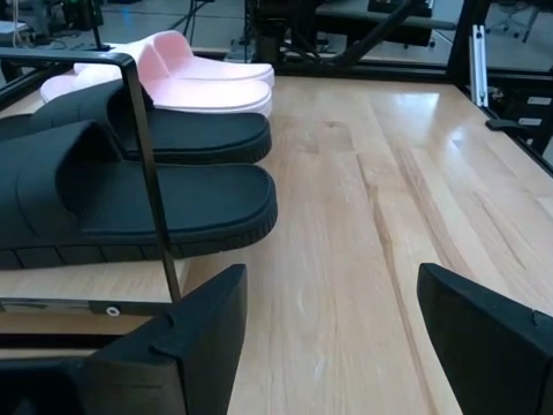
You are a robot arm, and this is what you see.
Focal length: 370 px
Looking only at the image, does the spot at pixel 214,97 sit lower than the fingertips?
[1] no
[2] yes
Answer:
1
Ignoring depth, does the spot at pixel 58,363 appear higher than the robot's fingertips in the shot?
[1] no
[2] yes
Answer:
1
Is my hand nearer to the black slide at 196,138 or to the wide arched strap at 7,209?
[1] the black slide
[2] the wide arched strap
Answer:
2
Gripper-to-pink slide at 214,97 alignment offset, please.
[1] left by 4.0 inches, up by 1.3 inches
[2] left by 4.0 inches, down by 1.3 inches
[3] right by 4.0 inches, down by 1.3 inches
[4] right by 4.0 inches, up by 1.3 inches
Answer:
1
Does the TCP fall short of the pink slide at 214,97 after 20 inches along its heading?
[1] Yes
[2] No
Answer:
2
